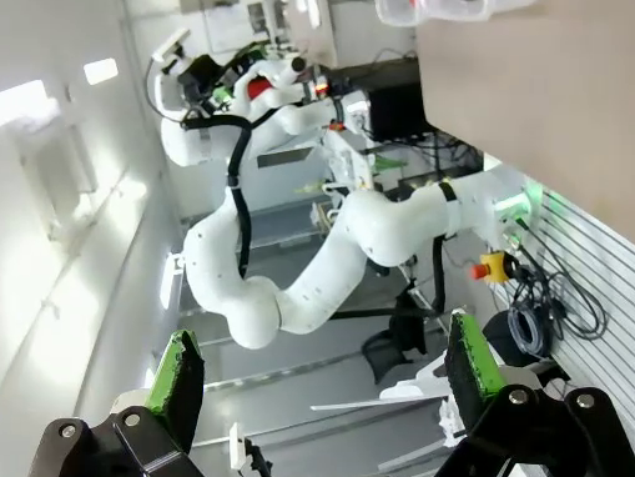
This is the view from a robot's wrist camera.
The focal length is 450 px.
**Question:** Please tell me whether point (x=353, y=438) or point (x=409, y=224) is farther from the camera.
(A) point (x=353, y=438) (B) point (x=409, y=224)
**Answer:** A

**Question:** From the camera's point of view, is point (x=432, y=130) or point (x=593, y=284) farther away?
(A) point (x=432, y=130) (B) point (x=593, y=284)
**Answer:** A

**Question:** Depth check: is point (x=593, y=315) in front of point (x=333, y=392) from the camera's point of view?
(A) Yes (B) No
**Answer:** A

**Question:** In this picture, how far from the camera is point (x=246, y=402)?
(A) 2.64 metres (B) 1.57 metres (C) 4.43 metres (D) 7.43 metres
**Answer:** C

